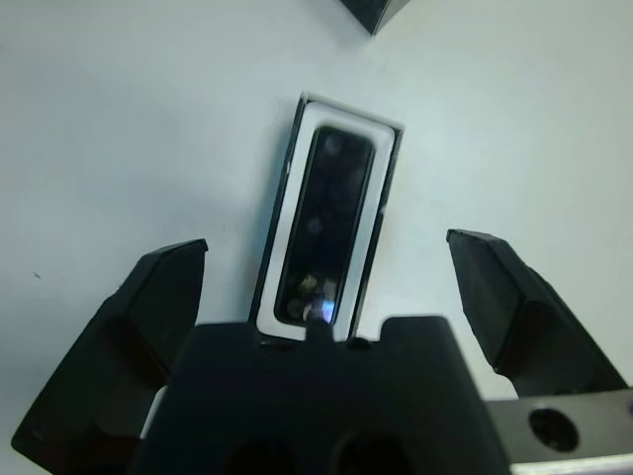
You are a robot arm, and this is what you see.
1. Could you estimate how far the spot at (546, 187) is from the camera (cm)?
The depth is 17.2cm.
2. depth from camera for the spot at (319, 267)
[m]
Its depth is about 0.130m.
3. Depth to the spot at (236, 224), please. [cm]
Depth: 14.3cm.
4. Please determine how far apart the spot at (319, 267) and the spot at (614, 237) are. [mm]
I'd say 193mm.
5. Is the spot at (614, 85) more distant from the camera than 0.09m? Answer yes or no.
yes
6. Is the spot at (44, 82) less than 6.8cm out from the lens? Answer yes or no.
no
